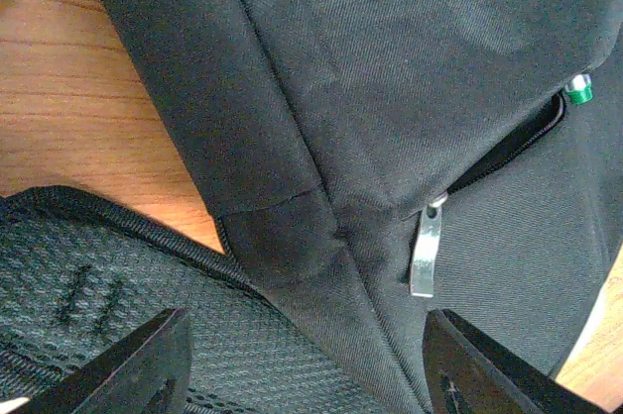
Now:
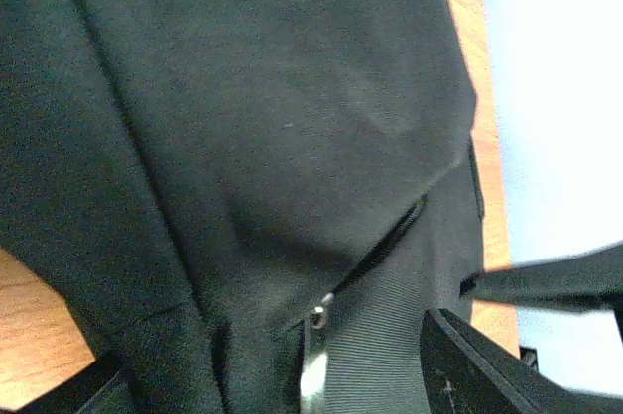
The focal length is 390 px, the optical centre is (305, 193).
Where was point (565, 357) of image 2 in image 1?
out of view
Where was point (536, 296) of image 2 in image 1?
moved
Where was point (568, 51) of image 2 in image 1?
out of view
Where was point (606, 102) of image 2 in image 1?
out of view
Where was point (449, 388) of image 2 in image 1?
on the gripper
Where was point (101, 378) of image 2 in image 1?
on the gripper
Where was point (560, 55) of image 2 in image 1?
out of view
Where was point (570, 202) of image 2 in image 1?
out of view
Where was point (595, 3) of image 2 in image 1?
out of view
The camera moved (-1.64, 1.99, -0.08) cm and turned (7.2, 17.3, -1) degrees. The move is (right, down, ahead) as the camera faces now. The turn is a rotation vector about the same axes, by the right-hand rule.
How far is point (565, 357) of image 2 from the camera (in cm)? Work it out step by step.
Match in image 1: out of view, so can't triangulate
Depth: about 60.5 cm
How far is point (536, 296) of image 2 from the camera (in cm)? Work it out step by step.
Match in image 1: it moved, so can't triangulate
Depth: about 13.1 cm
